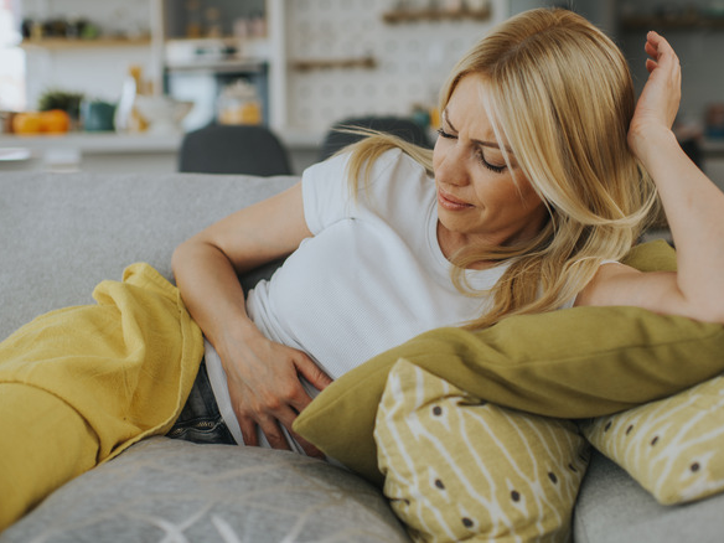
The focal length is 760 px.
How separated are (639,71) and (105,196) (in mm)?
4206

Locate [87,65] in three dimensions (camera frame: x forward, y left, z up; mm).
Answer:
(6834, 2443, 1837)

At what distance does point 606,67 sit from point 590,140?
0.36ft

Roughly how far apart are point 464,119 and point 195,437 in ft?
2.00

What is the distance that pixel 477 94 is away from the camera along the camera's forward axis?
1.09 m

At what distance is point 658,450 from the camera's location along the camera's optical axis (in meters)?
0.81

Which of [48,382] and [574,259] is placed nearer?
[48,382]

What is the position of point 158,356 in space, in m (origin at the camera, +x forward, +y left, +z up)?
(1.14, 0.30, -0.13)

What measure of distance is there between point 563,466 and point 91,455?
1.86 ft

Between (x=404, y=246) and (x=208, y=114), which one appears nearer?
(x=404, y=246)

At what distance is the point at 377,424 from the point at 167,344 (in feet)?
1.49

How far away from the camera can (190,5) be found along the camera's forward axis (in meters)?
6.46

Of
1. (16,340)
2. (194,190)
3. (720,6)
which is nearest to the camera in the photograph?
(16,340)

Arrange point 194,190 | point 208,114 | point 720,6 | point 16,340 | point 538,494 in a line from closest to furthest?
1. point 538,494
2. point 16,340
3. point 194,190
4. point 720,6
5. point 208,114

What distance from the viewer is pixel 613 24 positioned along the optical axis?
16.1ft

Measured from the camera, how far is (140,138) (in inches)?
144

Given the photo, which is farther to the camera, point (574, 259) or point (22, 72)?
point (22, 72)

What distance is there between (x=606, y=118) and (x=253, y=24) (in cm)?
564

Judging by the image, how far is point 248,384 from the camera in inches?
44.1

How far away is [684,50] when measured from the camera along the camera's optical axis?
5.47 metres

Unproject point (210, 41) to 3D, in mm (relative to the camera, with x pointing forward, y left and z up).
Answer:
(6072, 1204, 1824)

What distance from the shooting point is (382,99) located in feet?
21.2

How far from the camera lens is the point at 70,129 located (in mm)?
4417
